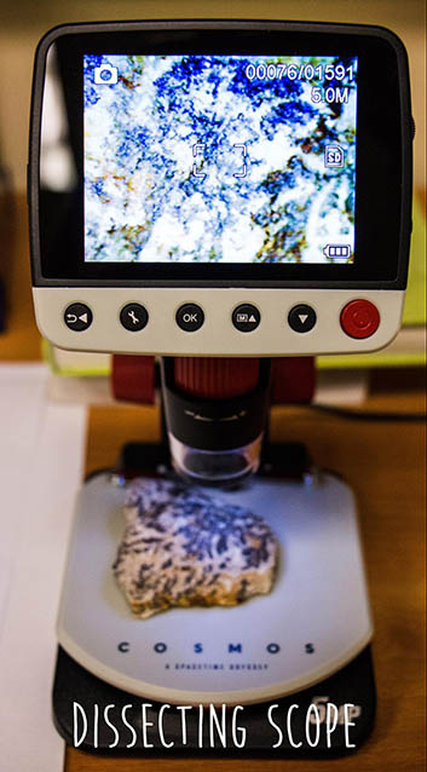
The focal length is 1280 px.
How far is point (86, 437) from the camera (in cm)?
49.0
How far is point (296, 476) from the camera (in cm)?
44.8
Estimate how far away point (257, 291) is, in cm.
34.3
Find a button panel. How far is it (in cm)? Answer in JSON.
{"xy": [218, 322], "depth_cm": 34.2}
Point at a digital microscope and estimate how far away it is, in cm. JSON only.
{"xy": [235, 317], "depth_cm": 34.2}
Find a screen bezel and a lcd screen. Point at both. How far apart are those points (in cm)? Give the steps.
Screen bezel: at (247, 40), depth ≈ 33.5 cm
Lcd screen: at (219, 157), depth ≈ 33.8 cm
Offset in the image plane ≈ 3.1 cm
Depth offset = 33.8 - 33.5 = 0.3 cm
Distance = √(offset in the image plane² + depth offset²) = √(3.1² + 0.3²) = 3.1 cm
